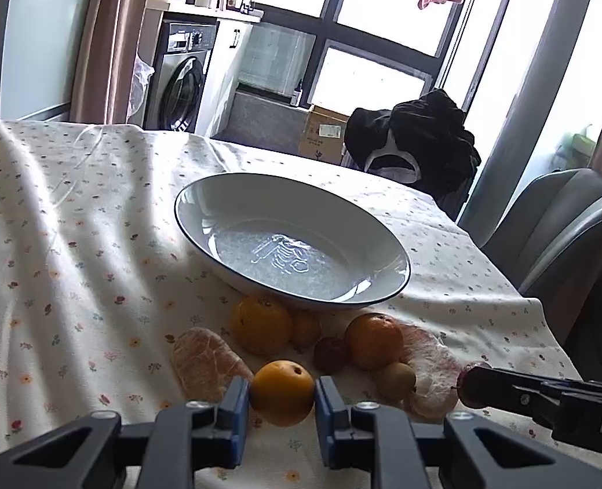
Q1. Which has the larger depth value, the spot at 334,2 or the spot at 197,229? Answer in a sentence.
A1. Comparing the spot at 334,2 with the spot at 197,229, the object at greater depth is the spot at 334,2.

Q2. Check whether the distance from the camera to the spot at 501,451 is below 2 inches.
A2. no

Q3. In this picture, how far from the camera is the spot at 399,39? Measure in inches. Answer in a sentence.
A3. The camera sees the spot at 399,39 at a depth of 102.6 inches.

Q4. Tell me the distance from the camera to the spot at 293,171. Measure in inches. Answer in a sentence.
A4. The range from the camera to the spot at 293,171 is 23.5 inches.

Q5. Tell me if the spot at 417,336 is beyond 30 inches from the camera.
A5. no

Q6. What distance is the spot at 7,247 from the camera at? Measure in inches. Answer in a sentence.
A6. The z-distance from the camera to the spot at 7,247 is 11.0 inches.

